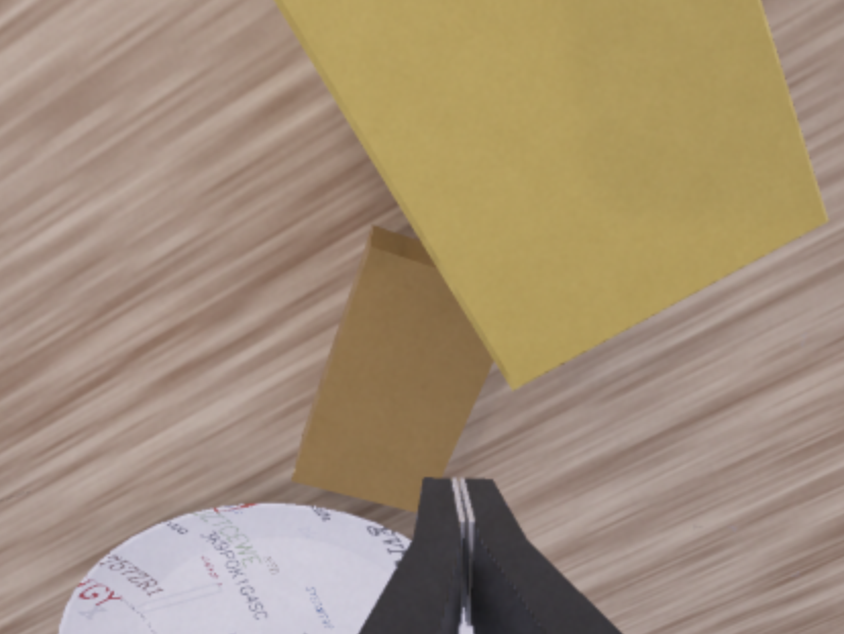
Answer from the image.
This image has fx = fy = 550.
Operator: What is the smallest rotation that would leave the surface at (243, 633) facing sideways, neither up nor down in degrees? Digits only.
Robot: 90
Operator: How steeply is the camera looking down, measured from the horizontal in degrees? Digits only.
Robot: 68
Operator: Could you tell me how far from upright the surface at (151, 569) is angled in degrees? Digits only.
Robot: 68
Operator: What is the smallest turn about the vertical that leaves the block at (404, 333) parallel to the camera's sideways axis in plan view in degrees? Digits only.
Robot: 70
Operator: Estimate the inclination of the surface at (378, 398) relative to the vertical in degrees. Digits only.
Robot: 90
